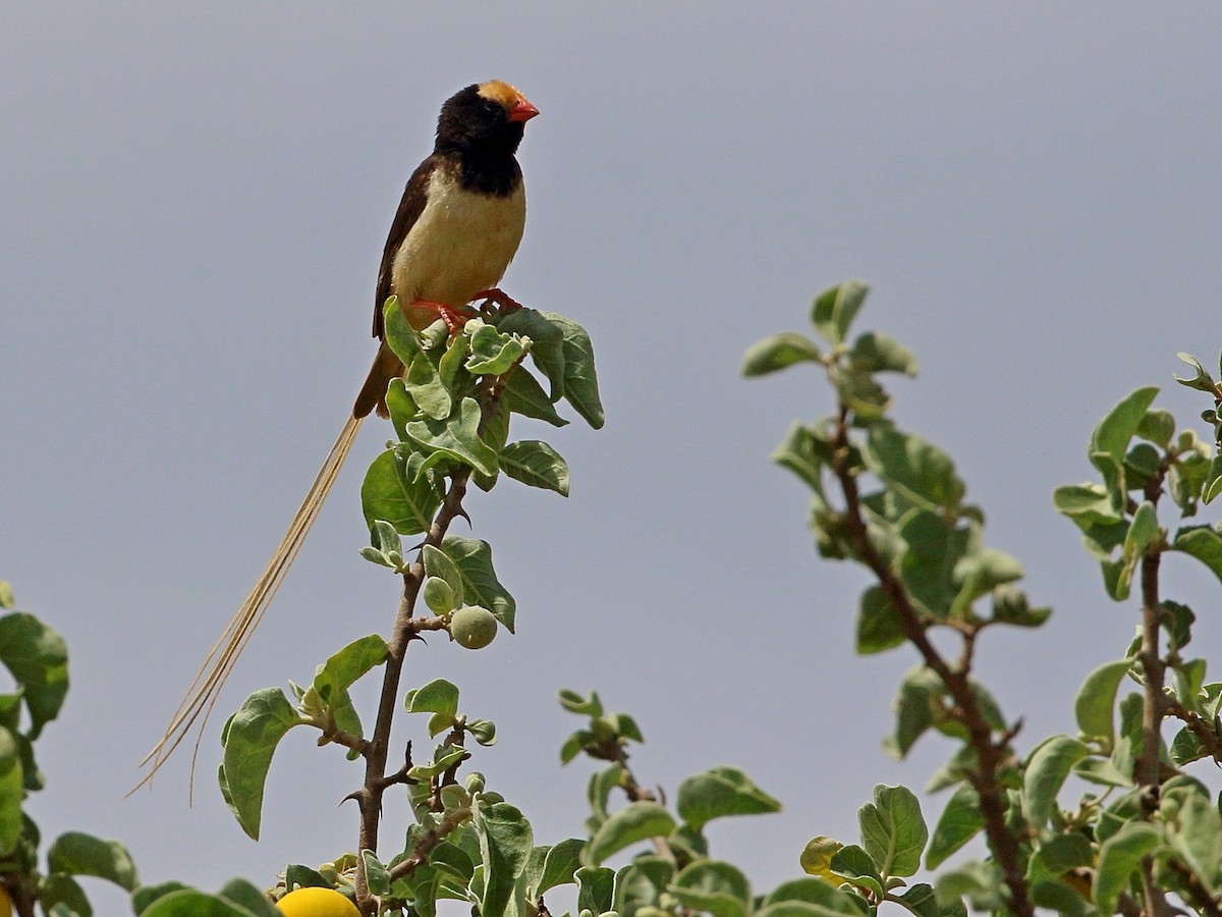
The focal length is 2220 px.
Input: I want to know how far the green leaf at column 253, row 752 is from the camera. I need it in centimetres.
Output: 70 cm.
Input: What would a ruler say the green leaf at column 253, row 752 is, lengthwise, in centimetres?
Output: 4 cm.
